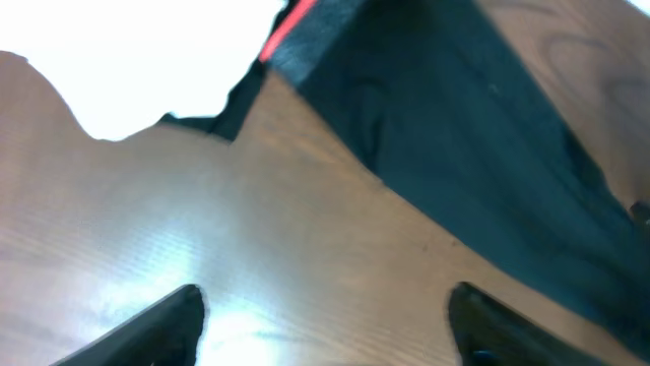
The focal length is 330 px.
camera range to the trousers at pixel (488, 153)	388mm.
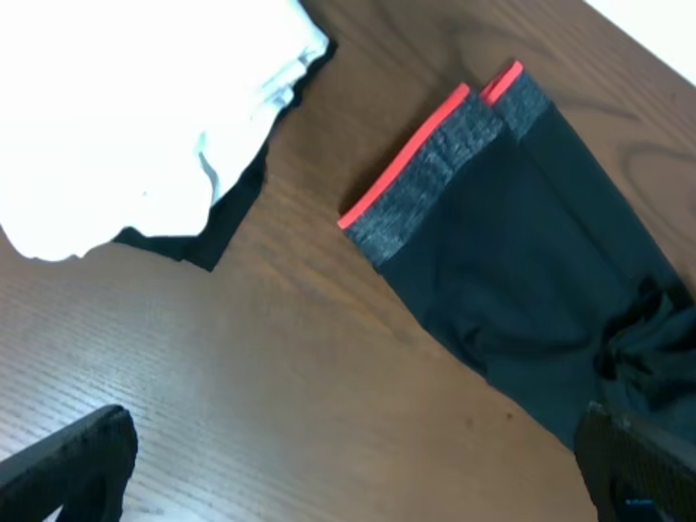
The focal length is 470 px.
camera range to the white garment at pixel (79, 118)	255mm.
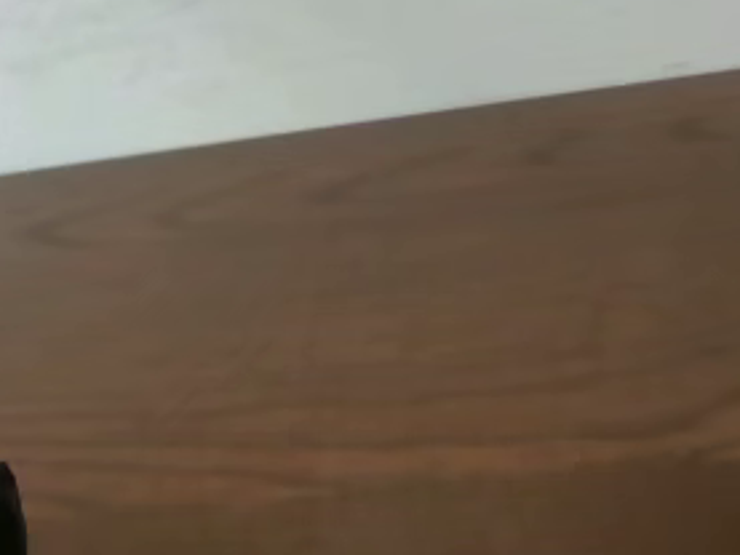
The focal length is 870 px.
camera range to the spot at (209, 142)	650mm.
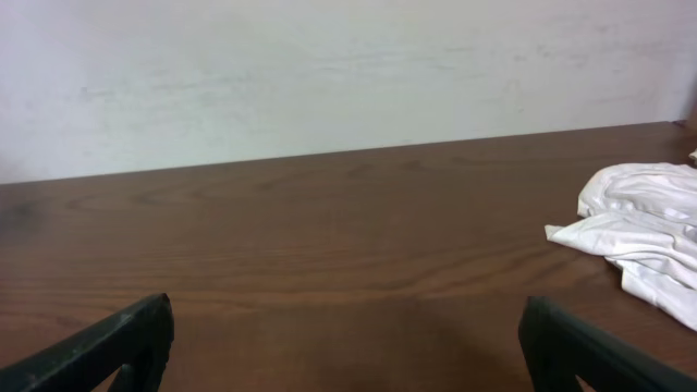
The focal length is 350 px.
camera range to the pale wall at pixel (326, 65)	544mm.
